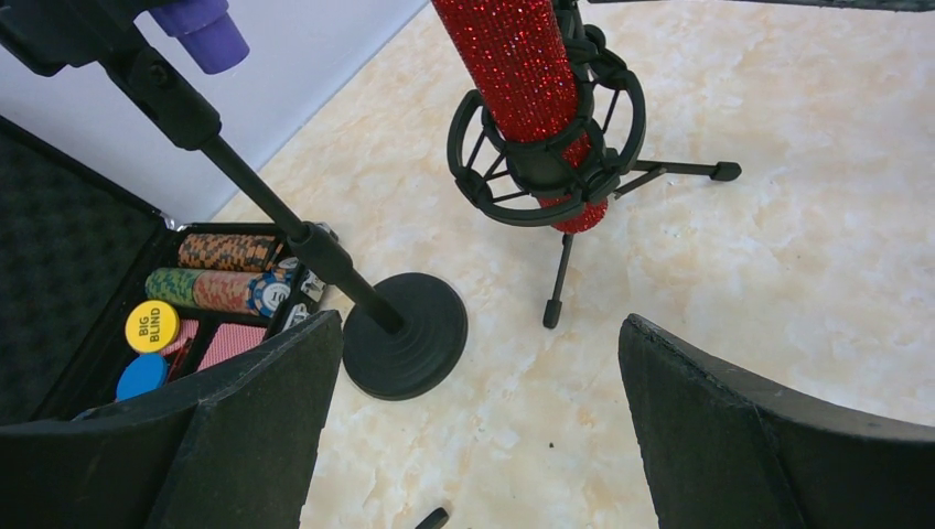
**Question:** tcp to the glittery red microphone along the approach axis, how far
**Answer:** 87 millimetres

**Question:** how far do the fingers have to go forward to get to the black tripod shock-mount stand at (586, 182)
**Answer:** 83 millimetres

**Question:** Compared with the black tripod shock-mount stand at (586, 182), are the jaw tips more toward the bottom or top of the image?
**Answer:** bottom

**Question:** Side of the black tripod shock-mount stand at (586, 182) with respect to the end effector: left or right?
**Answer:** right

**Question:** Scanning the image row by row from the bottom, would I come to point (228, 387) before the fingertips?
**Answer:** yes

